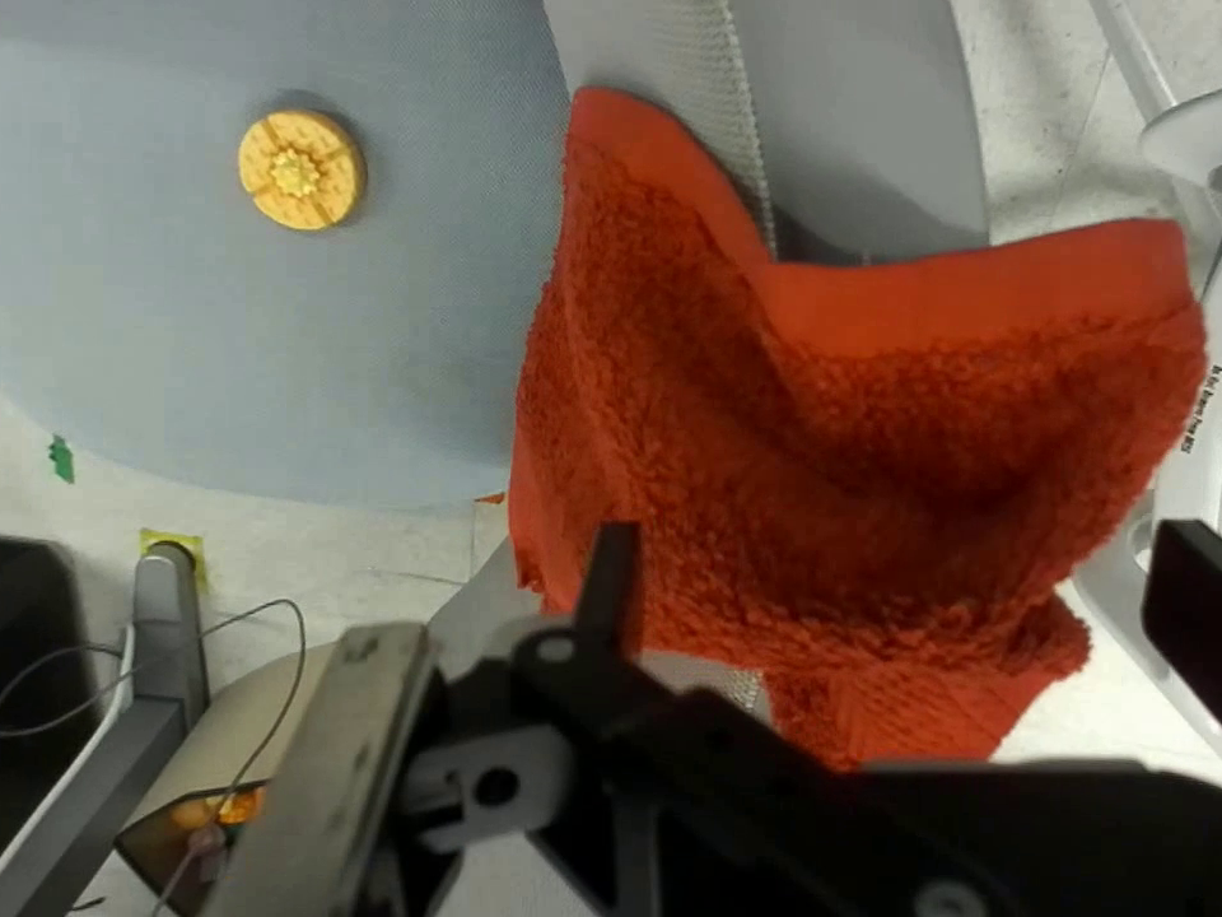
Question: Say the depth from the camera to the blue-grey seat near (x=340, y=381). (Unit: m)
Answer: 0.672 meters.

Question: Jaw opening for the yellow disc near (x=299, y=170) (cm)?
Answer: 7.7 centimeters.

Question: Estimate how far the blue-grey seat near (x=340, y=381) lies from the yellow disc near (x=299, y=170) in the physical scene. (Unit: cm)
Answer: 15.2 centimeters.

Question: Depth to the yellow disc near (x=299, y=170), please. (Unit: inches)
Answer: 23.1 inches.

